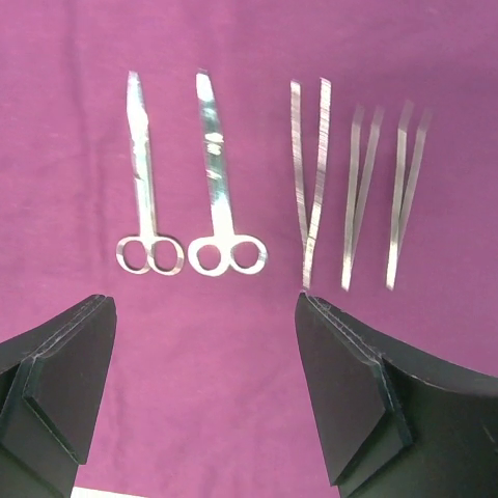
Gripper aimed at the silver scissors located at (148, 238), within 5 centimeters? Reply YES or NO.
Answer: NO.
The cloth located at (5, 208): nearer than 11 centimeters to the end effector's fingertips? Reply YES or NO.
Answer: NO.
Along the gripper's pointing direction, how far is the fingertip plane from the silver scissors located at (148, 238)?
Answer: I'd say 11.2 centimeters.
